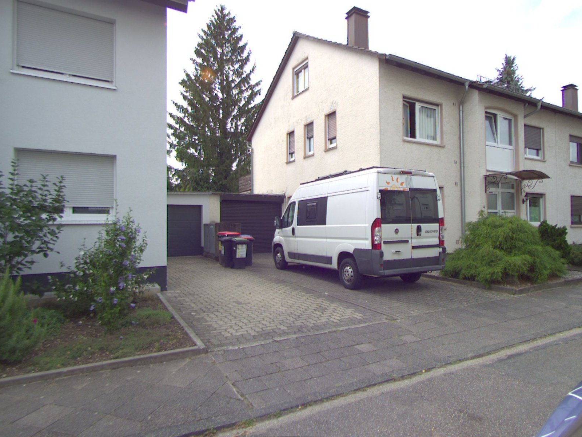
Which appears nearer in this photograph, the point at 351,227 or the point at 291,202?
the point at 351,227

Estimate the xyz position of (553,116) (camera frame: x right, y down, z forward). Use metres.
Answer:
(11.58, -4.31, 15.90)

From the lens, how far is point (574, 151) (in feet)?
57.2

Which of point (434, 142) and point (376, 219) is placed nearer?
point (376, 219)

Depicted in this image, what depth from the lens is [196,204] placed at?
1448 centimetres

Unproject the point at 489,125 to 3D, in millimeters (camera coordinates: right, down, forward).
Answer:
(8038, -3606, 14605)

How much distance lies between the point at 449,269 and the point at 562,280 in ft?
7.86

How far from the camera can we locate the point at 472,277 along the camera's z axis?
851 cm

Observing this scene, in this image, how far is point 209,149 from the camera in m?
27.8

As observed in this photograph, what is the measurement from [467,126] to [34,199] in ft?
41.7

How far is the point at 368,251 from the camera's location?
7277 mm

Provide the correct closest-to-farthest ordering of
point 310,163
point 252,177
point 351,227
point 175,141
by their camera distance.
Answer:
point 351,227
point 310,163
point 252,177
point 175,141

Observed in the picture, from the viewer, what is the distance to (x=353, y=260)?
778 cm

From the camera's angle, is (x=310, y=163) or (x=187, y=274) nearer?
(x=187, y=274)

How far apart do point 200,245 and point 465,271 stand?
1008 centimetres

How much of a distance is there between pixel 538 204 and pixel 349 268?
13601mm

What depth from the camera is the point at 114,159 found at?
24.3 ft

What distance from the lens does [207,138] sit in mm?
27266

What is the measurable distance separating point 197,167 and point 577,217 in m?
24.5

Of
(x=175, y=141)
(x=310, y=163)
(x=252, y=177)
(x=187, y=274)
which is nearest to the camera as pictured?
(x=187, y=274)

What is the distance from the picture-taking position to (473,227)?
9.11 m

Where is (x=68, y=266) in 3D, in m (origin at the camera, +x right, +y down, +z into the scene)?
(-3.49, 0.72, 5.66)

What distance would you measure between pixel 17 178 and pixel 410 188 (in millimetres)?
7633
